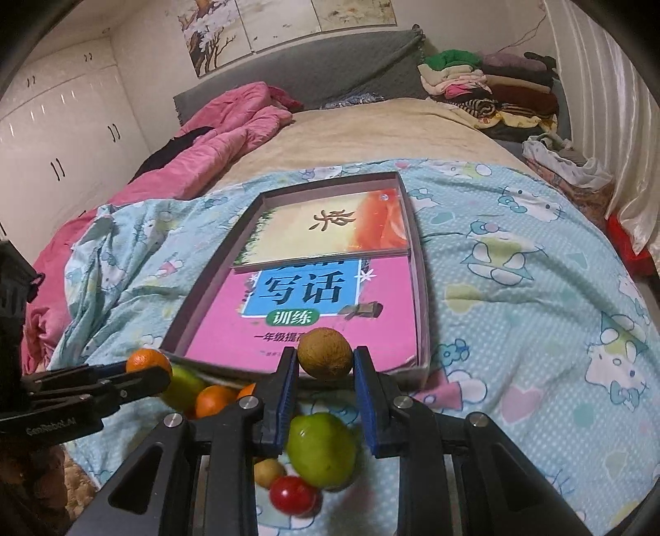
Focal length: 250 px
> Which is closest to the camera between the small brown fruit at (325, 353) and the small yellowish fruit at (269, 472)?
The nearer one is the small brown fruit.
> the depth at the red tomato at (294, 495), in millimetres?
Looks like 115mm.
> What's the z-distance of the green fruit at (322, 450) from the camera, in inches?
The depth is 4.9in.
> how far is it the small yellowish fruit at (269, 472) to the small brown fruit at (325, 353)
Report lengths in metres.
Looks like 0.107m.
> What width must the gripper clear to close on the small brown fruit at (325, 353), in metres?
Around 0.025m across.
